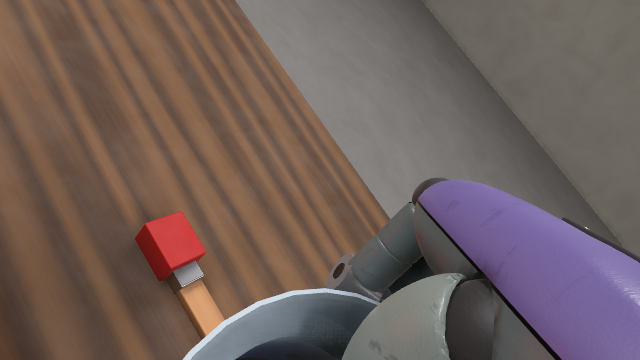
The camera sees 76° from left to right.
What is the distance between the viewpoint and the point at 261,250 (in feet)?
1.750

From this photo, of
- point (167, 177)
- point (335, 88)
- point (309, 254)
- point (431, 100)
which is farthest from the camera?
point (431, 100)

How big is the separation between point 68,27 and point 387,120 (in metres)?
2.470

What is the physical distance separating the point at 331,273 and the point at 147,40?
1.942 ft

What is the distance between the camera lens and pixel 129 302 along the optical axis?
1.317 ft

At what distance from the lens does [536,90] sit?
4969 millimetres

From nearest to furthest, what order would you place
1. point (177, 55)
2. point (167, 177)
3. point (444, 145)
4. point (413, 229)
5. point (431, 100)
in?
1. point (413, 229)
2. point (167, 177)
3. point (177, 55)
4. point (444, 145)
5. point (431, 100)

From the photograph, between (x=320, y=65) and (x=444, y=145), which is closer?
(x=320, y=65)

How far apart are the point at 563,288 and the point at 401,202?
2.366m

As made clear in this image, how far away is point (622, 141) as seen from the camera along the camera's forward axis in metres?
4.589

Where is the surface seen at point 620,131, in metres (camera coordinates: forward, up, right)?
(4.579, 0.540, 3.347)

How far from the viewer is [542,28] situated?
15.702 feet

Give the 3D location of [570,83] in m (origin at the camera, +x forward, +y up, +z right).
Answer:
(4.750, 1.115, 2.894)

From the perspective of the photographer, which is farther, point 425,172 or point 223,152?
point 425,172

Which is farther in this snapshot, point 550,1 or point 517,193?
point 550,1

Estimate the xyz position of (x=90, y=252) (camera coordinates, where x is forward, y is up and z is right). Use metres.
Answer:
(0.405, -0.071, -0.226)

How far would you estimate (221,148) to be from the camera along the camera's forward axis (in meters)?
0.591

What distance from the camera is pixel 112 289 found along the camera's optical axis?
15.69 inches

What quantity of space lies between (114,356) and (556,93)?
5.511m

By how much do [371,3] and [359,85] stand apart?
64.73 inches

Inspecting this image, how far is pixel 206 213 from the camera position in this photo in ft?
1.685

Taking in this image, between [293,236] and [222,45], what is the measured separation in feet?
1.243

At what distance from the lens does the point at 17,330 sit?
0.337 metres
